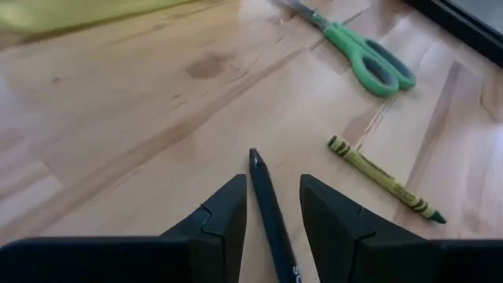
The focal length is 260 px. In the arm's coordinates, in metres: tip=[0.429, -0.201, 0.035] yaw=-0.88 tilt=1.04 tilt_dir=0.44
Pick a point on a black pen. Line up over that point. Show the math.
Black pen: pixel (270, 212)
Where the gripper would land: (250, 213)
Offset right in the image ≈ 0.009 m
Offset up in the image ≈ 0.000 m
Image right, in the arm's axes = (cos(yaw), sin(yaw)) = (cos(-0.88), sin(-0.88)) = (0.637, -0.771)
Image up, in the arm's axes = (-sin(yaw), cos(yaw)) = (0.771, 0.637)
Move = offset right × image right + offset up × image up = 0.009 × (0.637, -0.771) + 0.000 × (0.771, 0.637) = (0.006, -0.007) m
New position = tip + move = (0.429, -0.201) + (0.006, -0.007) = (0.435, -0.208) m
Distance to move = √(0.006² + (-0.007)²) = 0.009 m
Lined up before moving (within 0.02 m)? 0.009 < 0.02, so yes
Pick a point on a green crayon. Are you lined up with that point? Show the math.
Green crayon: pixel (383, 178)
Where the gripper would land: (250, 213)
Offset right in the image ≈ 0.093 m
Offset up in the image ≈ 0.034 m
Image right, in the arm's axes = (cos(yaw), sin(yaw)) = (cos(-0.88), sin(-0.88)) = (0.637, -0.771)
Image up, in the arm's axes = (-sin(yaw), cos(yaw)) = (0.771, 0.637)
Move = offset right × image right + offset up × image up = 0.093 × (0.637, -0.771) + 0.034 × (0.771, 0.637) = (0.085, -0.050) m
New position = tip + move = (0.429, -0.201) + (0.085, -0.050) = (0.514, -0.251) m
Distance to move = √(0.085² + (-0.050)²) = 0.099 m
Lined up (within 0.02 m)? 0.099 ≥ 0.02, so no
